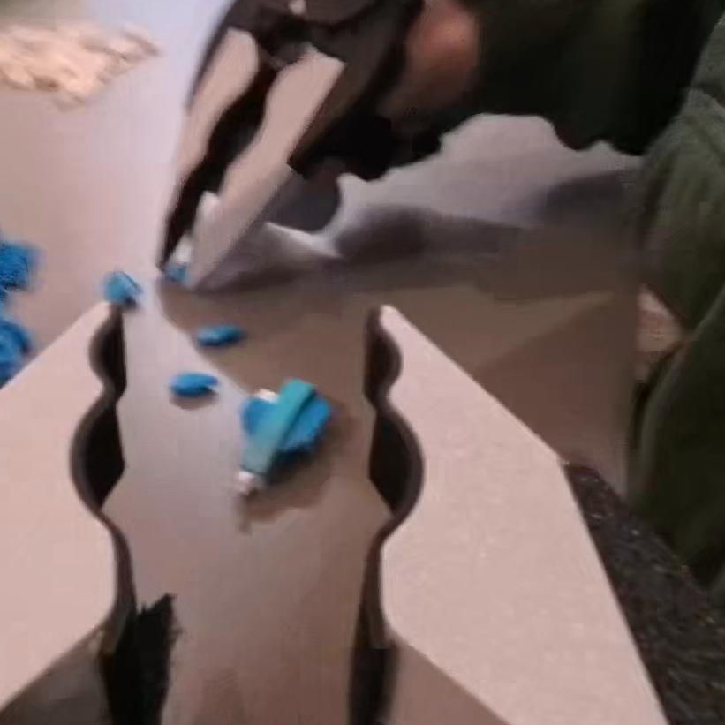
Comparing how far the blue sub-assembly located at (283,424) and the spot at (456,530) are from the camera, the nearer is the spot at (456,530).
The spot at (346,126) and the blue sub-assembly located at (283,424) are 11.5 cm apart.
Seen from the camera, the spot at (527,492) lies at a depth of 9.3 cm.
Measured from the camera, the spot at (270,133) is 26.9 cm away.
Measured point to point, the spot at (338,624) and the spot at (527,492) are 10.8 cm apart.
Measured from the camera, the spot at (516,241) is 34.6 cm away.
